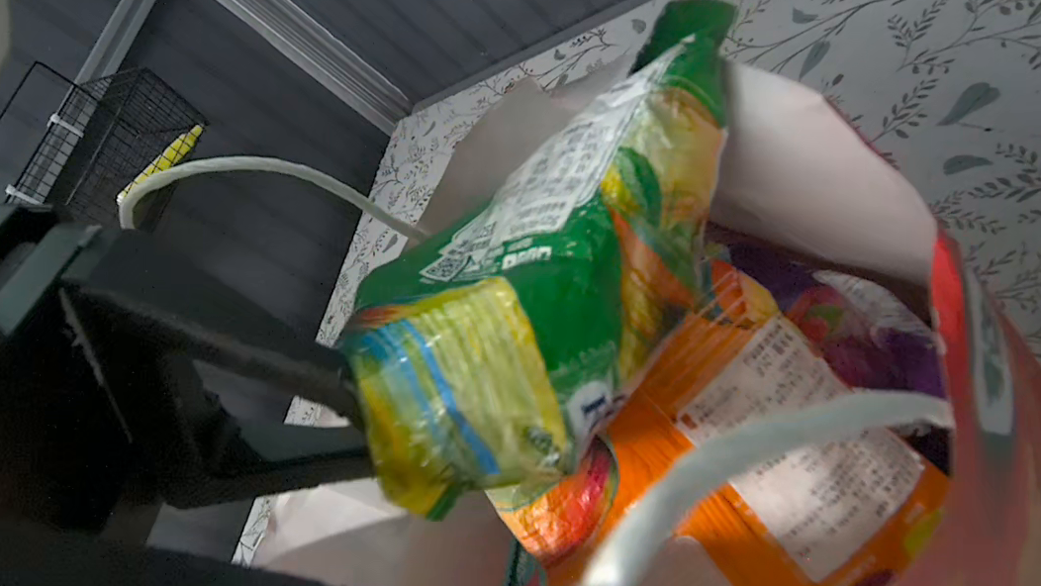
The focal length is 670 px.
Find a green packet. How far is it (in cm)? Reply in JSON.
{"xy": [504, 330], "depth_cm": 12.2}
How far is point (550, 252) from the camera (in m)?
0.124
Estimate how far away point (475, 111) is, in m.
0.848
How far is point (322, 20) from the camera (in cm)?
91.3
